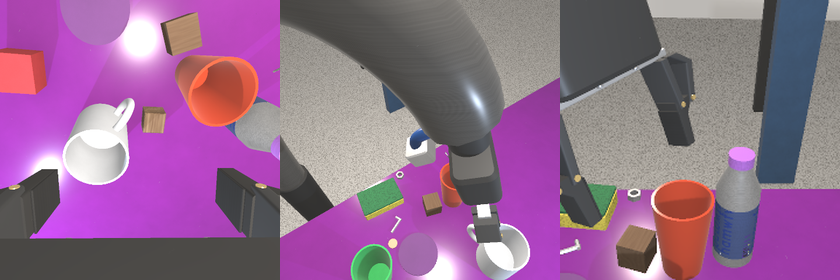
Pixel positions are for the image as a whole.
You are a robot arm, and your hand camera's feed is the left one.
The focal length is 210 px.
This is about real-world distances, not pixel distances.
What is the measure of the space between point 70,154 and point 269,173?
1.217 feet

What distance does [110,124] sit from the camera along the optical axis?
0.268 meters

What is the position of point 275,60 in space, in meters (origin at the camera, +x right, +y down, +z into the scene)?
(0.198, -0.116, 0.317)

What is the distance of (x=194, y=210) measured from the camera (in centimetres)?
45.1

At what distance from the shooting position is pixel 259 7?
0.282 meters

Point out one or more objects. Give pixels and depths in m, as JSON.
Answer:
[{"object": "cup", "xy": [217, 87], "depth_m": 0.287}, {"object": "bottle", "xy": [270, 132], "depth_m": 0.215}, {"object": "coaster", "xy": [95, 19], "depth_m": 0.269}, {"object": "cube", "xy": [18, 70], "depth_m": 0.250}, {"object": "block", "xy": [153, 119], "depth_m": 0.311}, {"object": "mug", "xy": [99, 149], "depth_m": 0.356}]

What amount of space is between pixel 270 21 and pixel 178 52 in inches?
5.58

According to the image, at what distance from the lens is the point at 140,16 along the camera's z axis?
27.5 centimetres

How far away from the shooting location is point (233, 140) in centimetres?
37.6

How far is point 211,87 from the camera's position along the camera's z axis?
0.973 feet

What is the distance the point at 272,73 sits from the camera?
0.325 metres

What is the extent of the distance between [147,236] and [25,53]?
0.418 meters

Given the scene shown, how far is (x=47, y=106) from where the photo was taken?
0.320 m

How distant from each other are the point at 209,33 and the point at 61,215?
411 millimetres

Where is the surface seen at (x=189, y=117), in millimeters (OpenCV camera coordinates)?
(80, -36, 348)
